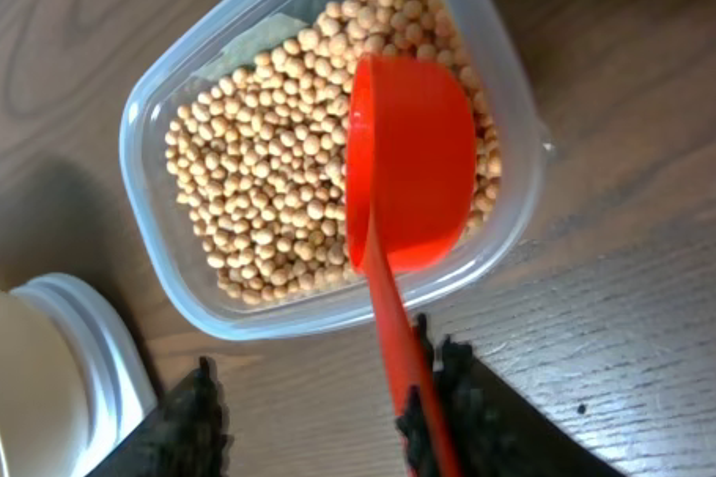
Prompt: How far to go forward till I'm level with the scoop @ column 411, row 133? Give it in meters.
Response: 0.061m

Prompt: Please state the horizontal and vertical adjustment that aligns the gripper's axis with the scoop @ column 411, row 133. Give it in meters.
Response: Right: 0.025m, then up: 0.035m

